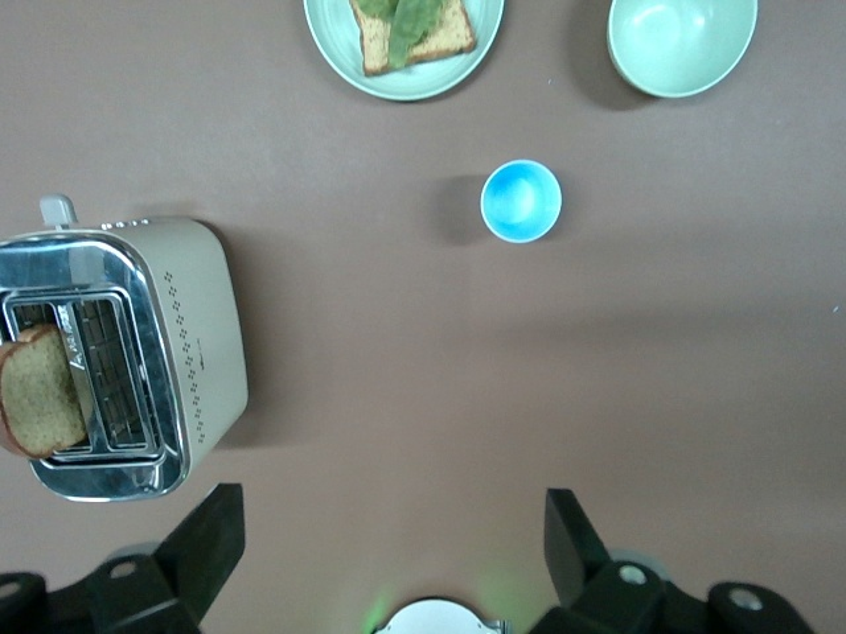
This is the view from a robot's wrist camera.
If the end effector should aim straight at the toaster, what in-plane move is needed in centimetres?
left 23.2, up 6.3
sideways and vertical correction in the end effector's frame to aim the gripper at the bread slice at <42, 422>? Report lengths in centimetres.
left 31.6, down 4.5
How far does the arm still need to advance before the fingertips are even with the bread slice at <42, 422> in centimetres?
26.3
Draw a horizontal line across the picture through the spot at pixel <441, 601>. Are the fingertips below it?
no
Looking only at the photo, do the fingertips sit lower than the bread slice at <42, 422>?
yes
